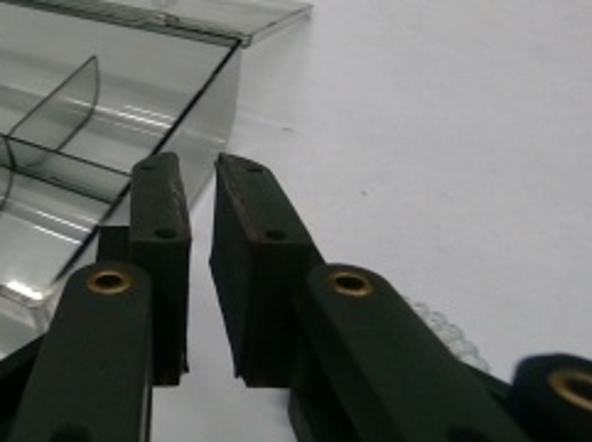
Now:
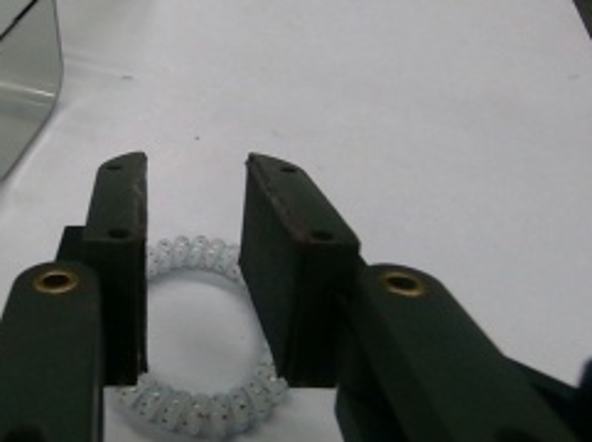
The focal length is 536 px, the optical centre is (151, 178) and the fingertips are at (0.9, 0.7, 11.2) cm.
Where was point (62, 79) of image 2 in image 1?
[232, 128]
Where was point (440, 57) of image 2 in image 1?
out of view
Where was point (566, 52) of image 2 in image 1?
out of view
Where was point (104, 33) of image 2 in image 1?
[261, 85]
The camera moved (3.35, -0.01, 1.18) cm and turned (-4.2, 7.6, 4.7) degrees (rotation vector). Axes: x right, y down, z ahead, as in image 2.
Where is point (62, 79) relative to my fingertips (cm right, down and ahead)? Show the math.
In image 1: (232, 128)
Lens distortion: small
Corrected for the turn = (232, 128) rotated by (4.2, -7.6, -4.7) degrees = (155, 85)
Disparity in x = 155 - 62 = 93 px
Pixels from centre = 155 - 151 = 4 px
Depth = (focal length · move right - pixels from centre · move ahead) / disparity = (536 · 3.35 - 4 · 1.18) / 93 = (1795.6 - 4.72) / 93 = 1790.88 / 93 = 19.3 cm
Right of the camera = (x - centre x) · depth / focal length = (62 - 151) · 19.3 / 536 = -3.2 cm
Down from the camera = (y - centre y) · depth / focal length = (79 - 178) · 19.3 / 536 = -3.6 cm
From the fingertips = (right, down, depth) - fingertips = (-3.2, -3.6, 19.3) - (0.9, 0.7, 11.2) = (-4.1, -4.3, 8.1) cm
Is that point where the fingertips would close? no
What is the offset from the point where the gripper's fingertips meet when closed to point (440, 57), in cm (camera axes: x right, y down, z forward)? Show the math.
In image 1: out of view, so can't triangulate
Estimated depth ≈ 21.9 cm
Right of the camera = (x - centre x) · depth / focal length = (440 - 151) · 21.9 / 536 = 11.8 cm
Down from the camera = (y - centre y) · depth / focal length = (57 - 178) · 21.9 / 536 = -4.9 cm
From the fingertips = (right, down, depth) - fingertips = (11.8, -4.9, 21.9) - (0.9, 0.7, 11.2) = (10.9, -5.6, 10.7) cm
Is that point where the fingertips would close? no
